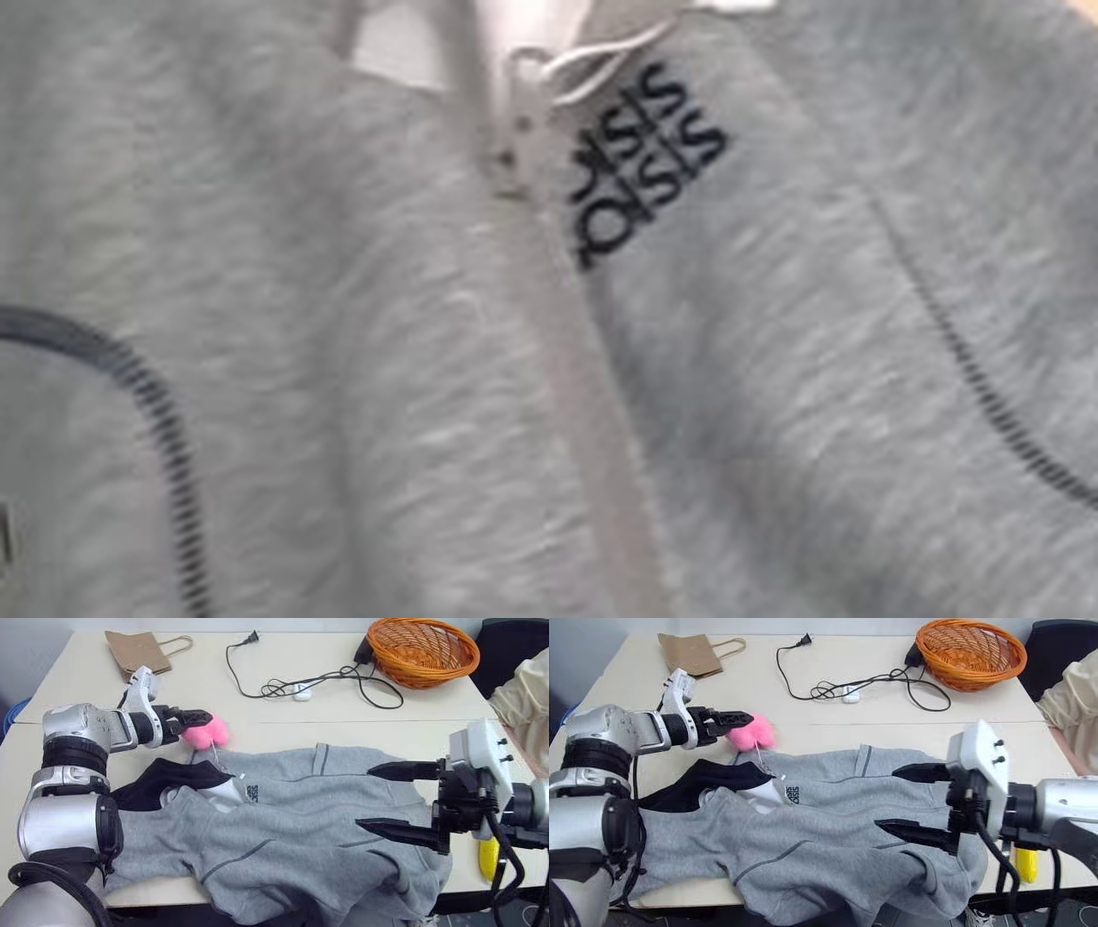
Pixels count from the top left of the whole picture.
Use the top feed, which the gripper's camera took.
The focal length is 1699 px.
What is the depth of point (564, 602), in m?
0.246
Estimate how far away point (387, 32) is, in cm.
32.9
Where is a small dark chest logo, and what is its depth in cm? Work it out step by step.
Pixel: (632, 164)
Edge pixels: (587, 125), (664, 207)
Size in pixels = √((664 − 587)² + (207 − 125)²) = 112 px
Actual size ≈ 2.1 cm
Distance = focal length × actual size / size in pixels = 1699 × 2.1 / 112 = 31.9 cm
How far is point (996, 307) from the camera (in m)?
0.292
